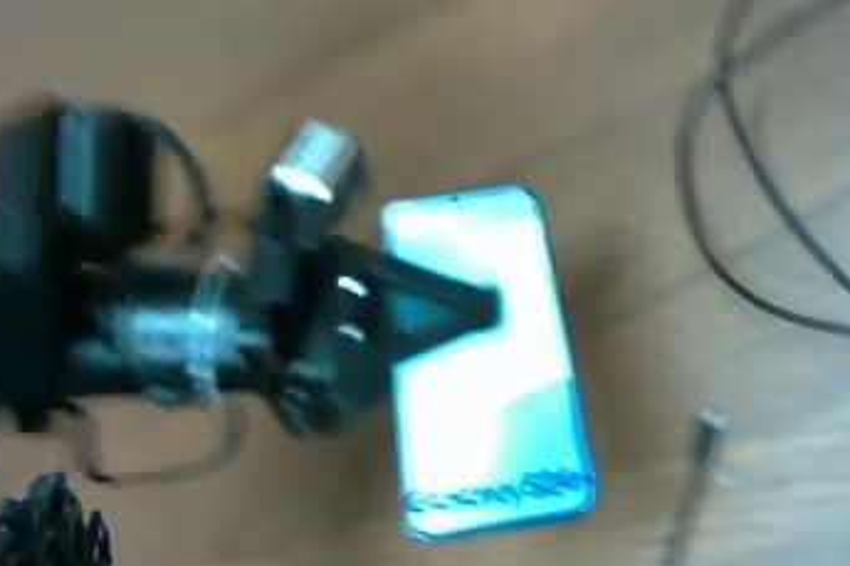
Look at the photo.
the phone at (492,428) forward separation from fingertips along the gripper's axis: 7.8 inches
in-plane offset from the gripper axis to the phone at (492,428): left: 0.3 inches and down: 5.4 inches
